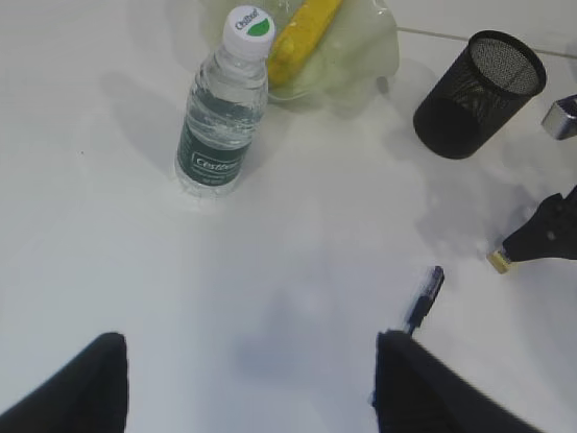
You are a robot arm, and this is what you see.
(1) Tell me the sideways distance I'd have to cover to line up with the bottle. In inches, please.
Solution: 0.6 left
(2) At what distance from the camera does the bottle appear? In inches, please. Leave out the unit.
Solution: 14.1
(3) In the gripper's camera frame: up or down to point at the bottle?
Solution: up
